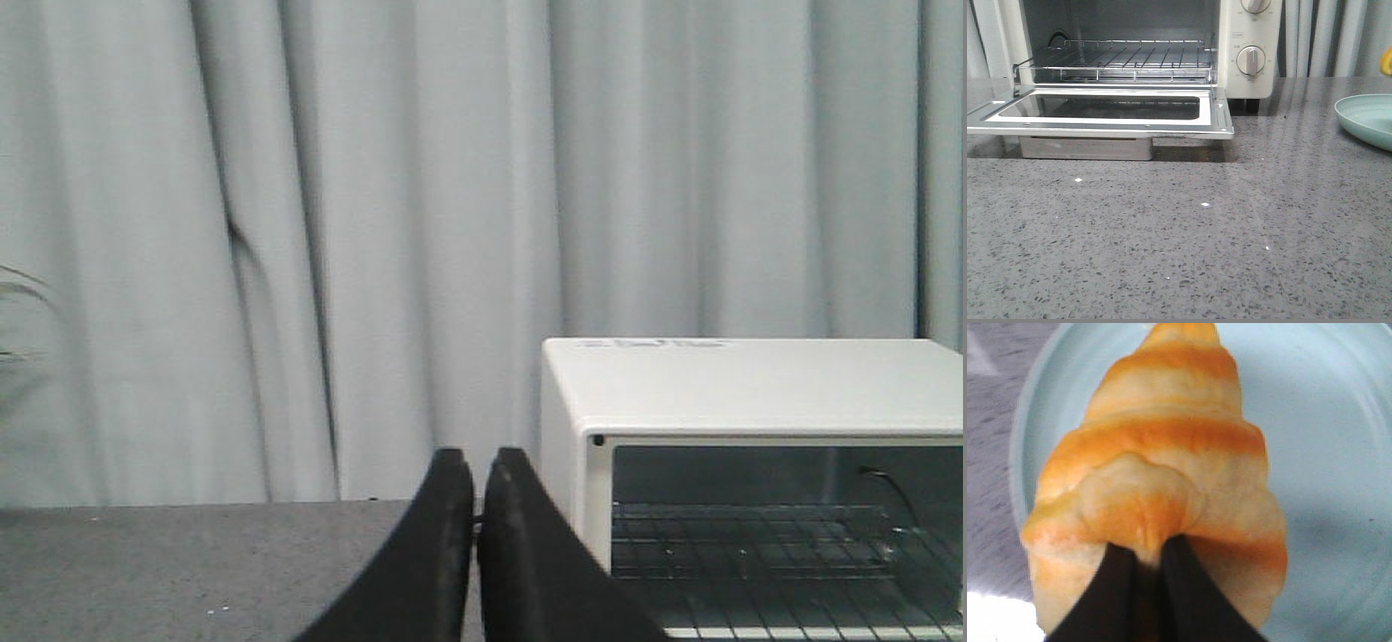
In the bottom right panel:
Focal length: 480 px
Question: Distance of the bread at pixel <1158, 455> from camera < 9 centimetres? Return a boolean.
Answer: false

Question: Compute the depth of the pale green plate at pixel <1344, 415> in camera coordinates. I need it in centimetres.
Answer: Somewhere near 25.2 centimetres.

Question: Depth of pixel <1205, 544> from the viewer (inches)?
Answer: Close to 4.7 inches.

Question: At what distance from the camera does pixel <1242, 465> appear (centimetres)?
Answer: Estimated at 12.9 centimetres.

